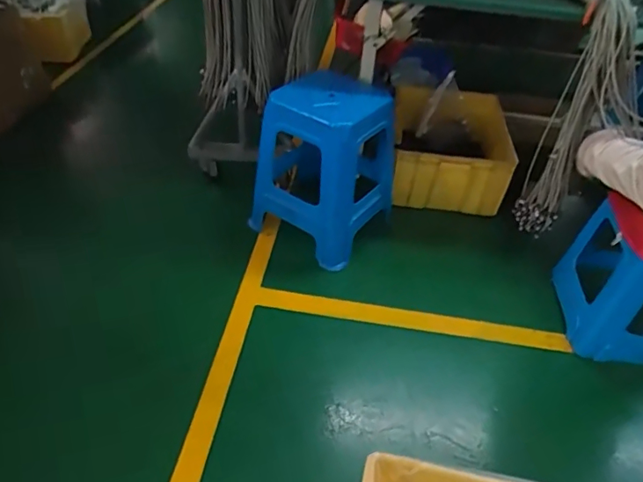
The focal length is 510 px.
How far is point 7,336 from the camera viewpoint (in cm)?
172.3

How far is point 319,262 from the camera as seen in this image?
1.52 metres

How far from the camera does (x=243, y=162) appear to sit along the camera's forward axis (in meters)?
1.85

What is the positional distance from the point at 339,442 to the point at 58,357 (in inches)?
45.21

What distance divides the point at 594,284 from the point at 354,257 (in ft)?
2.29

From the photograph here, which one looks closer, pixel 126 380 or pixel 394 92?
pixel 126 380

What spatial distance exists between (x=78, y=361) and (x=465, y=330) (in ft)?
4.30

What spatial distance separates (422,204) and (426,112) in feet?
1.25

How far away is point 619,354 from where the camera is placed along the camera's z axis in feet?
4.44

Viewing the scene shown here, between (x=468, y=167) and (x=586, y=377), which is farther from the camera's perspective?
(x=468, y=167)

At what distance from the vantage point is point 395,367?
4.360ft

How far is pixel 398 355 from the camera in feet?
4.46

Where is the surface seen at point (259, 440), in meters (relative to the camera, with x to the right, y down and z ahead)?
(-0.145, 0.461, 1.180)

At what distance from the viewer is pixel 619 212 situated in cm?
125.8

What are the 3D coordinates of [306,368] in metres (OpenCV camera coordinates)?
(-0.039, 0.335, 1.333)

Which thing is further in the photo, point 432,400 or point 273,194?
point 273,194

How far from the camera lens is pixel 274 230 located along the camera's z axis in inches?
63.47

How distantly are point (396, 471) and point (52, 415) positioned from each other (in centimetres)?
142.0

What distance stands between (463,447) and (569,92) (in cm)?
97.8

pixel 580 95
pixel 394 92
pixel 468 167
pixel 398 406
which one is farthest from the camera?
pixel 394 92

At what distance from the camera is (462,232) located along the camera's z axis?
1739 mm

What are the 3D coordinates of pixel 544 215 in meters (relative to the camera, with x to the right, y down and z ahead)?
(0.698, -0.081, 1.592)

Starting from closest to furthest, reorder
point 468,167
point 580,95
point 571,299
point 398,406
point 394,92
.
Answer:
point 398,406 → point 580,95 → point 571,299 → point 468,167 → point 394,92
